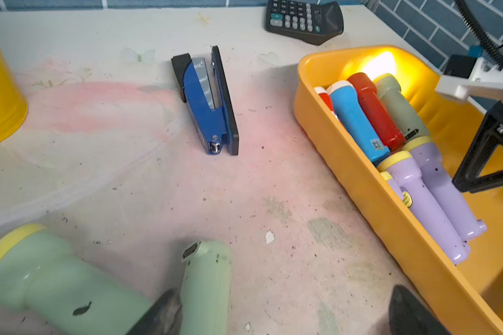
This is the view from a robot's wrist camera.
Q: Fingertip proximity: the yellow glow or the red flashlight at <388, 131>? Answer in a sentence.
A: The red flashlight is the nearer one.
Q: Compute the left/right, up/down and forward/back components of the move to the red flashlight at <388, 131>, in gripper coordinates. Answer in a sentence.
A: It's 132 mm right, 78 mm down and 259 mm forward in the gripper's frame.
